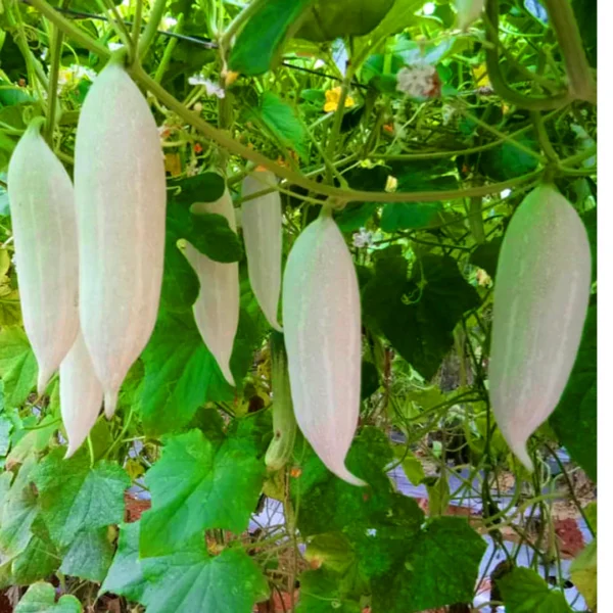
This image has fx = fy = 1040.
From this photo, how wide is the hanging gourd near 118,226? approximately 47 mm
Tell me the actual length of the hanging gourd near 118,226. approximately 192 mm
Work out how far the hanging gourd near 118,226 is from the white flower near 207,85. approximately 222 mm
